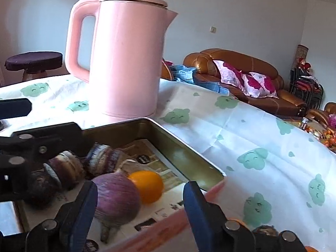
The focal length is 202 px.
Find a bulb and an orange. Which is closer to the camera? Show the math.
Bulb: at (117, 203), depth ≈ 15.4 cm
Orange: at (147, 186), depth ≈ 19.6 cm
Depths: 15.4 < 19.6
Closer: bulb
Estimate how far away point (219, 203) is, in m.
0.222
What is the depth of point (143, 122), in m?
0.290
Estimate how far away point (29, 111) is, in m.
0.185
